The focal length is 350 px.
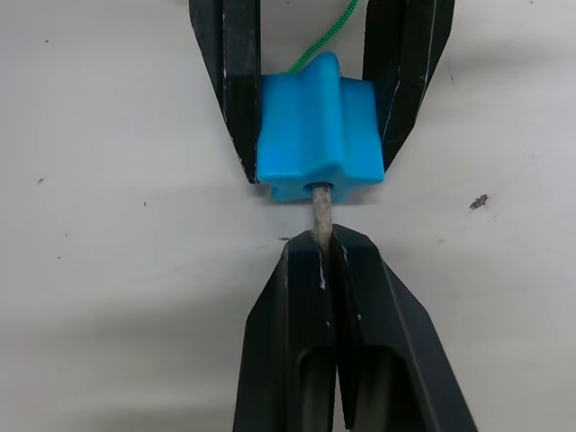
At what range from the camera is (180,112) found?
0.109 meters

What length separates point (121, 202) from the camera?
0.100 meters

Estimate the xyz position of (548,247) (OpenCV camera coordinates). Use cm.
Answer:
(8.1, 1.1, 10.8)

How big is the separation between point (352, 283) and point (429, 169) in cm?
5.9

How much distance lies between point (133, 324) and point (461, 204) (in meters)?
0.101

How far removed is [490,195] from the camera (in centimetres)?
11.1

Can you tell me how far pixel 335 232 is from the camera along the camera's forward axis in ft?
0.304

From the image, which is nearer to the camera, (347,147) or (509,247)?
(347,147)

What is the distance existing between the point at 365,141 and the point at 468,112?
2.13 inches

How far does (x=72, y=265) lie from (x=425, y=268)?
0.324 ft

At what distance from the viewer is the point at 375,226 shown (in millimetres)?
105

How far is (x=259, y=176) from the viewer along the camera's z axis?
3.39 inches

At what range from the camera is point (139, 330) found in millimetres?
92

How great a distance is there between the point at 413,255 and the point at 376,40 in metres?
0.061

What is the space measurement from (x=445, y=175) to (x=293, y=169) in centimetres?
5.6

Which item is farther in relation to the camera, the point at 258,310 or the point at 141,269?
the point at 141,269

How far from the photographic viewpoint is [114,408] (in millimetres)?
86

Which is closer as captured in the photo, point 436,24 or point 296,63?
point 436,24

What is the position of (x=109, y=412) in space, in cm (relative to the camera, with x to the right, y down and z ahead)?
(-4.4, 4.9, 8.6)

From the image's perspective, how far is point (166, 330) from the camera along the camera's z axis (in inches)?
3.63

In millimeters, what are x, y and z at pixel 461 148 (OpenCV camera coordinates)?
(57, -21, 115)
